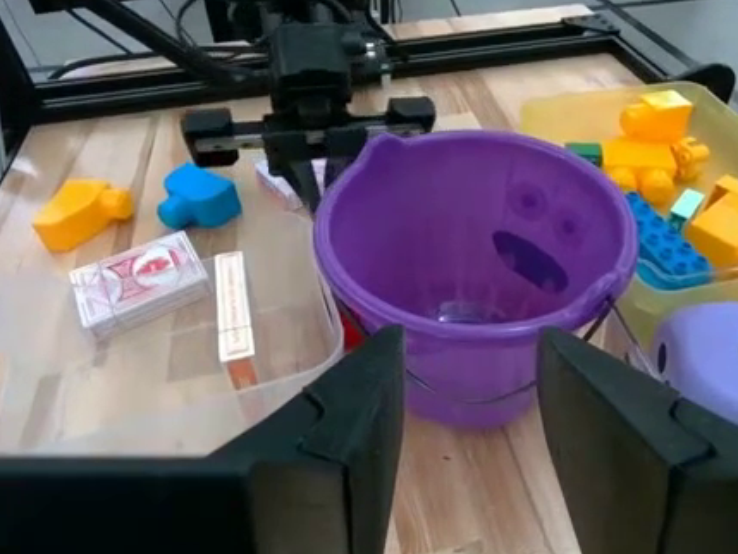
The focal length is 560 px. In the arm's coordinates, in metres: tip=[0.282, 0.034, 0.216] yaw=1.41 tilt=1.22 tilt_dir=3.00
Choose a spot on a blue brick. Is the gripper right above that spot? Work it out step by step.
Blue brick: pixel (666, 250)
Where the gripper would land: below the image
Offset right in the image ≈ 0.159 m
Offset up in the image ≈ 0.233 m
Image right, in the arm's axes = (cos(yaw), sin(yaw)) = (cos(1.41), sin(1.41)) = (0.160, 0.987)
Image up, in the arm's axes = (-sin(yaw), cos(yaw)) = (-0.987, 0.160)
Move = offset right × image right + offset up × image up = 0.159 × (0.160, 0.987) + 0.233 × (-0.987, 0.160) = (-0.205, 0.194) m
New position = tip + move = (0.282, 0.034) + (-0.205, 0.194) = (0.077, 0.228) m
Distance to move = √((-0.205)² + 0.194²) = 0.282 m
Lined up (within 0.02 m)? 0.282 ≥ 0.02, so no
